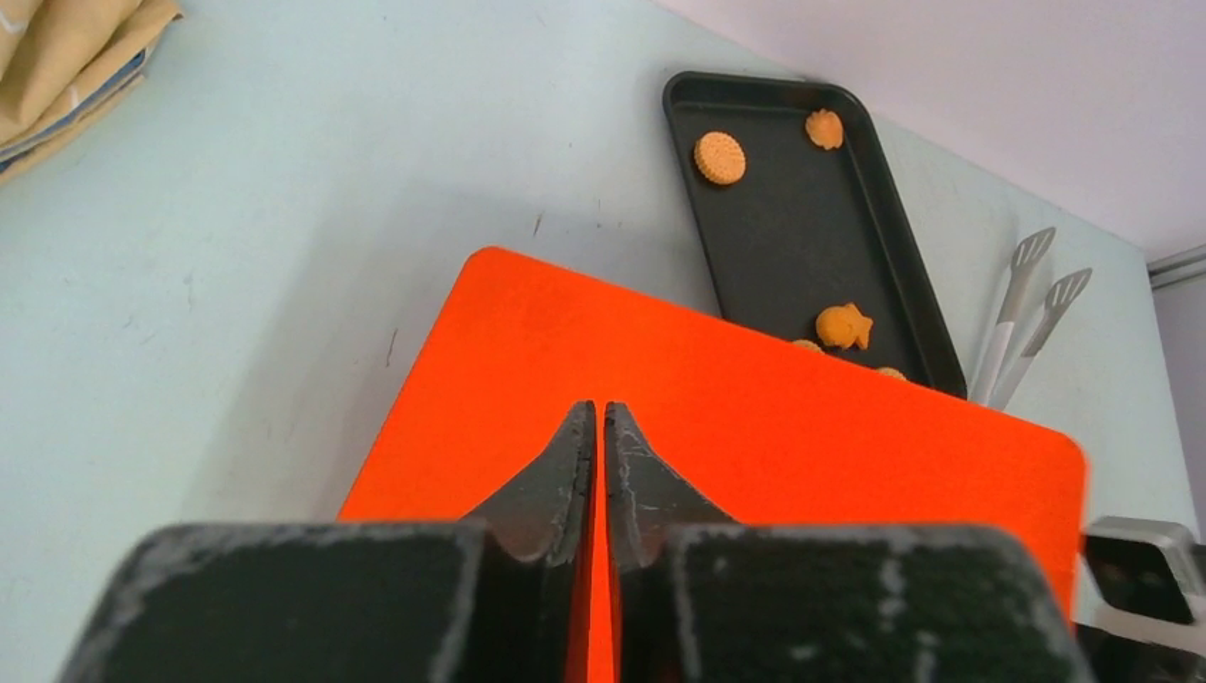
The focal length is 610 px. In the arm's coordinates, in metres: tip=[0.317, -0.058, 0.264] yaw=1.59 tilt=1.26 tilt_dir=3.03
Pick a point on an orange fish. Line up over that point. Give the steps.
Orange fish: pixel (844, 326)
Spot straight below the gripper: (442, 507)
Gap right in the picture ≈ 0.320 m
Gap up in the picture ≈ 0.159 m
Picture right, in the arm's axes = (cos(yaw), sin(yaw)) = (cos(1.59), sin(1.59)) = (-0.019, 1.000)
Picture up, in the arm's axes = (-sin(yaw), cos(yaw)) = (-1.000, -0.019)
Move = gap right × picture right + gap up × picture up = 0.320 × (-0.019, 1.000) + 0.159 × (-1.000, -0.019) = (-0.165, 0.317) m
Goal = tip + move = (0.317, -0.058) + (-0.165, 0.317) = (0.152, 0.259) m
Length of the move = √((-0.165)² + 0.317²) = 0.357 m
Already lined up (within 0.02 m)? 0.357 ≥ 0.02, so no
